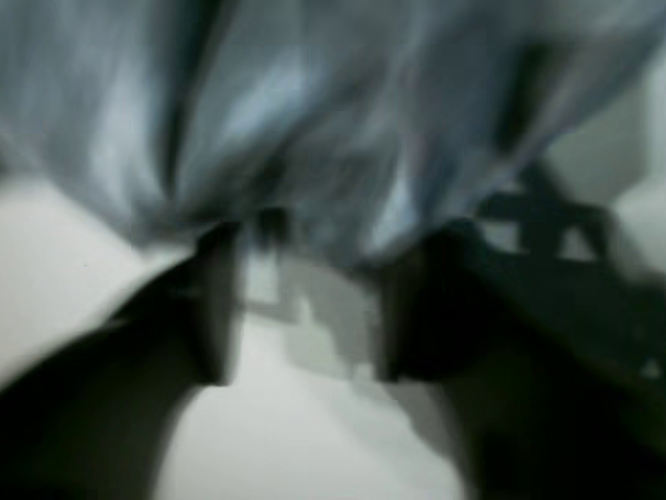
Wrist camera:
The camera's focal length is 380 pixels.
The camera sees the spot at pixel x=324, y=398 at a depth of 163 mm.
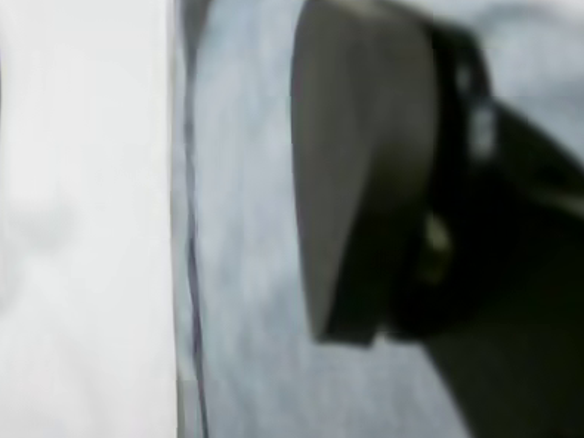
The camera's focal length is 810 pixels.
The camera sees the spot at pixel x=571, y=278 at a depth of 77 mm.
